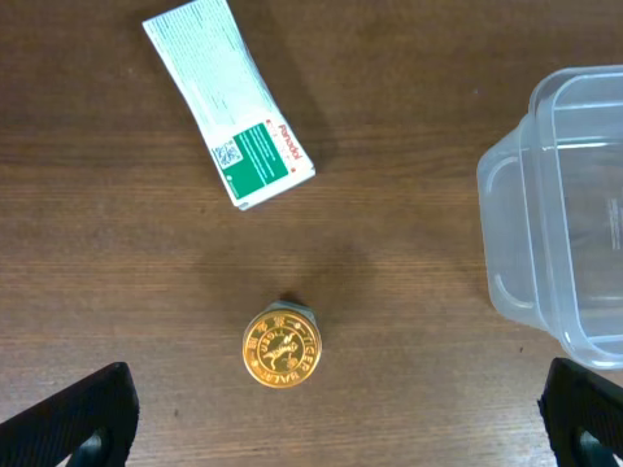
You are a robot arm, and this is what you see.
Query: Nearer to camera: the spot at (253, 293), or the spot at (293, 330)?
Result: spot at (293, 330)
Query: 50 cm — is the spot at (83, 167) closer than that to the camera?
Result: yes
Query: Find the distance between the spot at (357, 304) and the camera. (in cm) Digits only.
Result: 26.6
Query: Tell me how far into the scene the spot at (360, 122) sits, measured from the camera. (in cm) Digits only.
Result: 27.9
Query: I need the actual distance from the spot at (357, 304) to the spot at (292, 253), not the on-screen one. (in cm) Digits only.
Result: 5.2
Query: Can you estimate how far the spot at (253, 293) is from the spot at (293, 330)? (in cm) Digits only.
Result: 6.3
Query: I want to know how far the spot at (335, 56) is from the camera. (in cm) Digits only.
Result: 28.4
